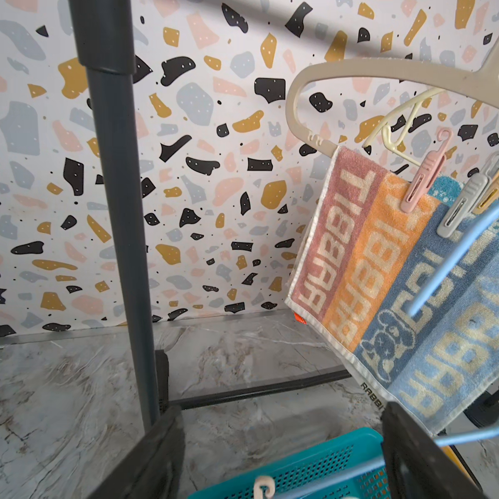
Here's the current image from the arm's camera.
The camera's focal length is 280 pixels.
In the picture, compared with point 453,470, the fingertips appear higher.
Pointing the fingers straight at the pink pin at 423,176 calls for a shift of 13.4 cm to the right and 3.4 cm up.
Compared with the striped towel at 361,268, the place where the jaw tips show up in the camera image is lower.
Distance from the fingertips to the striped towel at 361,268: 26.1 cm.
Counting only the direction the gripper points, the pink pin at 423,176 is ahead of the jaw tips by 20.5 cm.
